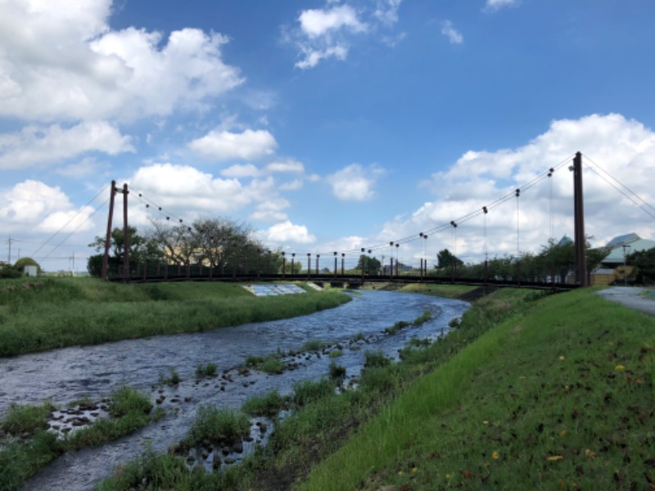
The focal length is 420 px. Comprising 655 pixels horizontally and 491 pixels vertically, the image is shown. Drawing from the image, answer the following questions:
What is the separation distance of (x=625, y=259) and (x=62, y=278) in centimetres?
7657

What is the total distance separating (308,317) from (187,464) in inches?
1461

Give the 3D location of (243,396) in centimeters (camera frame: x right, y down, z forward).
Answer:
(-311, 561, 1549)

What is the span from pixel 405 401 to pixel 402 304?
60.6m

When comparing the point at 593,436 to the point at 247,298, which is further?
the point at 247,298

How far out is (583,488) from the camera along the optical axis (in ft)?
14.0

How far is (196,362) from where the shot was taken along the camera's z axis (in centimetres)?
2189

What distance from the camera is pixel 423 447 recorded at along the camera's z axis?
675 cm

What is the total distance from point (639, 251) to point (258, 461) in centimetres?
7838

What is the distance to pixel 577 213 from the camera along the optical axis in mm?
36438

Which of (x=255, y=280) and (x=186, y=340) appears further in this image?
(x=255, y=280)

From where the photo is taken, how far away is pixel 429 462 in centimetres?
596

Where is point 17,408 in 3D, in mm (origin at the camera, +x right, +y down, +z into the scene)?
(-9575, 5047, 12898)

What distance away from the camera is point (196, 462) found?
959cm

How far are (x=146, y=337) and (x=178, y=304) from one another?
1047 centimetres

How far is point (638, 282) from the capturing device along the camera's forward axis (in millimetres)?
62469

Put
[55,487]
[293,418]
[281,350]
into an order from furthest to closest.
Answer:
[281,350], [293,418], [55,487]

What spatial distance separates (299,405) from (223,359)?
10.3m

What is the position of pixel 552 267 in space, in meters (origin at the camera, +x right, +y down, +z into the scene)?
(21.28, 2.05, 39.53)

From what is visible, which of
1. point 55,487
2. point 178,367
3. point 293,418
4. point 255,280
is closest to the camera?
point 55,487

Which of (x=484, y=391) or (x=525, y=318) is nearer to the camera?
(x=484, y=391)

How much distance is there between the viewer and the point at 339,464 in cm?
707

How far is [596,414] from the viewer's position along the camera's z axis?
5.88 metres
